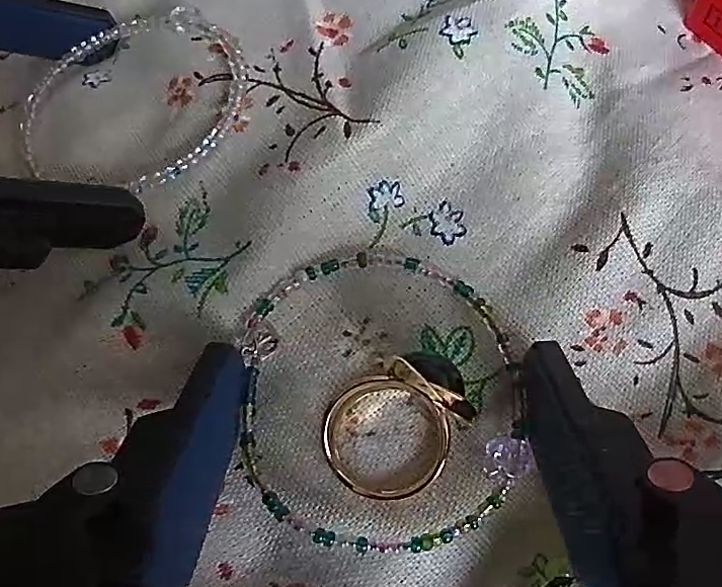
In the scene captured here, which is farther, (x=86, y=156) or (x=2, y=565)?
(x=86, y=156)

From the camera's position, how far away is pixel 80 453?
11.6cm

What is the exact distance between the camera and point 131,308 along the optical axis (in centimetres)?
12.7

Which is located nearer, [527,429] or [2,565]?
[2,565]

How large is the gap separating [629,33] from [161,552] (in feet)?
0.543

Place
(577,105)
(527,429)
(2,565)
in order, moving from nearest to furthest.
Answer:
(2,565) < (527,429) < (577,105)

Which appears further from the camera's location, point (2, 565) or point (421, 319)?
point (421, 319)

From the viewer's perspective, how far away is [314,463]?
4.64 inches

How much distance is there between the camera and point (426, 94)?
0.138 metres

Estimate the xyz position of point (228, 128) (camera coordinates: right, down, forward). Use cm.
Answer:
(-3.2, -3.9, 14.3)

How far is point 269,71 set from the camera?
14.7 centimetres

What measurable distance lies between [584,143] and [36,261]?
128mm

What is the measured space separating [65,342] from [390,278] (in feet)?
0.236

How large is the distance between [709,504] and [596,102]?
106 mm

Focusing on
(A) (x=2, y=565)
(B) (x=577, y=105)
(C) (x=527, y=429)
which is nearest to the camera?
(A) (x=2, y=565)

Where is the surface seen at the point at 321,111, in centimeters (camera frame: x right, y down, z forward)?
(-0.9, -4.2, 14.1)

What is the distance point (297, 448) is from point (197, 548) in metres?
0.039

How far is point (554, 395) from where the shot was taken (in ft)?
0.327

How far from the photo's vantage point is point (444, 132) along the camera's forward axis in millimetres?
138

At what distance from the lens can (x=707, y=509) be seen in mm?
68

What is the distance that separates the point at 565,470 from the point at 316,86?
10.4cm

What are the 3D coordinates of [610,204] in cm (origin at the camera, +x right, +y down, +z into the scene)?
(5.6, -1.9, 13.2)

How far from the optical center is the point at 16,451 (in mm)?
115
